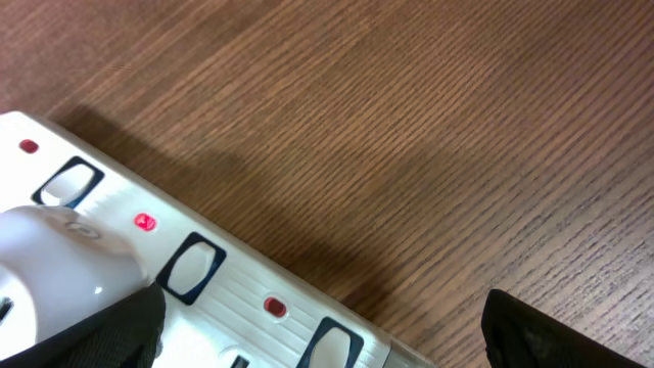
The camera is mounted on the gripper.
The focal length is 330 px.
Input: Determine whether pixel <41, 66> is positioned at a distance of less than 7 cm from the camera. (yes/no)
Output: No.
Input: Is pixel <164, 135> less than 30 cm away from where the picture was taken? (yes/no)
Output: Yes.
Input: I need to know which of pixel <317, 217> and pixel <90, 249> is farther from the camera. Reply in plain English.
Output: Of pixel <317, 217> and pixel <90, 249>, the camera is farther from pixel <317, 217>.
Input: please estimate depth for pixel <295, 136>
(Unit: cm) No need to be exact. Reply in plain English.
Output: Pixel <295, 136> is at a depth of 14 cm.
Input: Pixel <349, 165> is how far from the camera (cm)? No need to be exact. Reply in plain English.
Output: Pixel <349, 165> appears at a camera distance of 13 cm.
